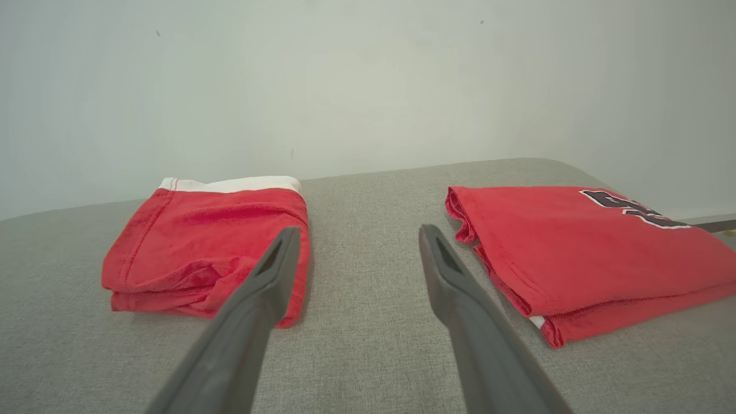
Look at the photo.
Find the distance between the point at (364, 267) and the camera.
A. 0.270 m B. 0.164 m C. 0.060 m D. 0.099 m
A

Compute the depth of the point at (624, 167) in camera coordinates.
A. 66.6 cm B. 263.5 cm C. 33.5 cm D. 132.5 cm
A

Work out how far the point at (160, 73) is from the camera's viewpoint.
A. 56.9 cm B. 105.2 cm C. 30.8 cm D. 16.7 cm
A

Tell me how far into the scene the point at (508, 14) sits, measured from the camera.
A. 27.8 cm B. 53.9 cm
B

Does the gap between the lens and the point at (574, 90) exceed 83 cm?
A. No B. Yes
A

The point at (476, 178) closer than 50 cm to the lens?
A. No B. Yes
B

